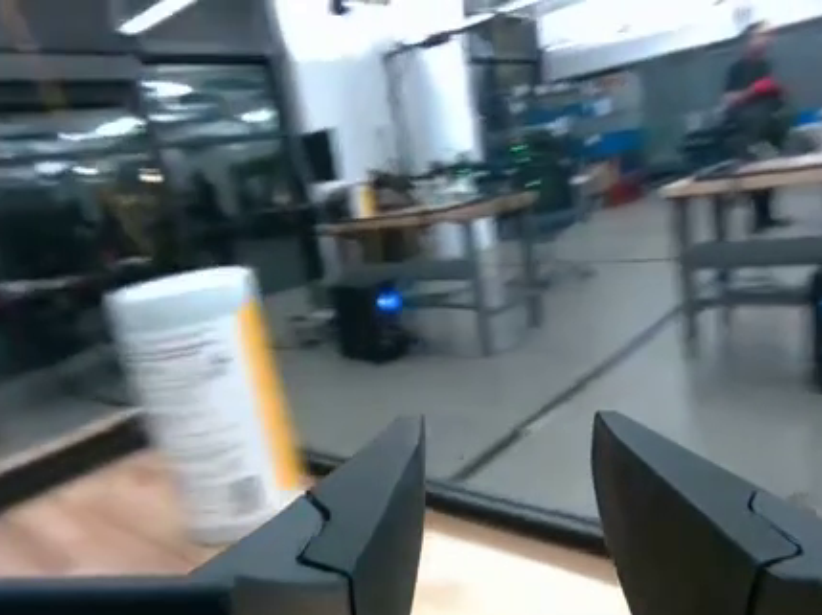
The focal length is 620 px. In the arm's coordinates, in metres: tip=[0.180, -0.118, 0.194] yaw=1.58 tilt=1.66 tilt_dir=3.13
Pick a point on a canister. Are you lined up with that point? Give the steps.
Canister: pixel (196, 414)
Where the gripper would land if lowered straight down: below the picture
Gap right in the picture ~ -0.233 m
Gap up in the picture ~ 0.339 m
Picture right, in the arm's axes = (cos(yaw), sin(yaw)) = (cos(1.58), sin(1.58)) = (-0.009, 1.000)
Picture up, in the arm's axes = (-sin(yaw), cos(yaw)) = (-1.000, -0.009)
Move = gap right * picture right + gap up * picture up = -0.233 * (-0.009, 1.000) + 0.339 * (-1.000, -0.009) = (-0.337, -0.236) m
Goal = tip + move = (0.180, -0.118) + (-0.337, -0.236) = (-0.157, -0.354) m
Distance to move = sqrt((-0.337)**2 + (-0.236)**2) = 0.411 m
Lined up (within 0.02 m)? 0.411 >= 0.02, so no
